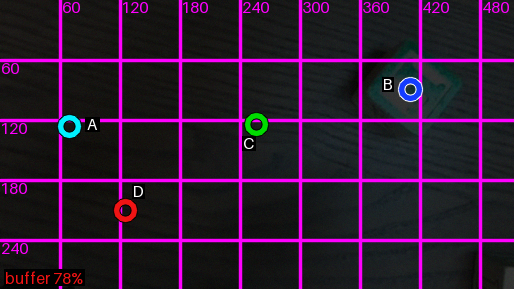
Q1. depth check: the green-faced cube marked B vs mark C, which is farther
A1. Mark C.

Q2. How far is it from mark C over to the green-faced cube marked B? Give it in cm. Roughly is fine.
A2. 7 centimeters.

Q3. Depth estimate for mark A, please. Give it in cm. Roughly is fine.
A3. 23 centimeters.

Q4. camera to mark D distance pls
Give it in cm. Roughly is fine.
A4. 23 centimeters.

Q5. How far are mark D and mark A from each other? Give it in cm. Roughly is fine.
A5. 4 centimeters.

